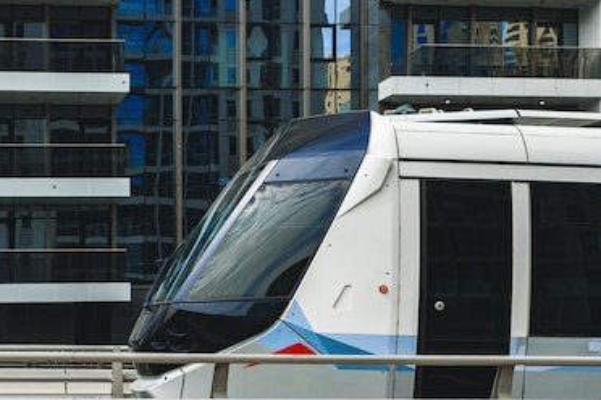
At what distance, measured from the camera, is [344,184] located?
12.4 meters

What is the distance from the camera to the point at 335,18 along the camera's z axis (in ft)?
137

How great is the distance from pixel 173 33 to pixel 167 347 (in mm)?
28843

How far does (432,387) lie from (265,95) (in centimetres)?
2952

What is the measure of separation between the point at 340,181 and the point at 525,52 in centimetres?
3016

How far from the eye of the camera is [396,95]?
40.8 meters

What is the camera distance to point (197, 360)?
331 inches

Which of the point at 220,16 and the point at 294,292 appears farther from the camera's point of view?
the point at 220,16

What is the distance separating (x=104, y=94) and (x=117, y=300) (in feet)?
19.7

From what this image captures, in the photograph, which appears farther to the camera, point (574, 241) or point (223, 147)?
point (223, 147)

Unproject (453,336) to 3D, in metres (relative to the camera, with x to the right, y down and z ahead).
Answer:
(1.41, 1.26, 12.32)

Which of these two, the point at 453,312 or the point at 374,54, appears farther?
the point at 374,54

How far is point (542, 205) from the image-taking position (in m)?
12.8

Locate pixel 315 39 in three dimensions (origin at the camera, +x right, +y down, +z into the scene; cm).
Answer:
(48, -506, 4173)

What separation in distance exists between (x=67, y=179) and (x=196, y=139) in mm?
4902

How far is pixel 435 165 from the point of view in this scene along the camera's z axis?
12.5 metres

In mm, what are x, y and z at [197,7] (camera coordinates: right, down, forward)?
(-3152, -5936, 40590)

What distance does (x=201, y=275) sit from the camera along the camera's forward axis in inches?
488

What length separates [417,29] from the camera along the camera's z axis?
139 ft

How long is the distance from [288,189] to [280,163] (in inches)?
17.9

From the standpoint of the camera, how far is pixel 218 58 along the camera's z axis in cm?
4077
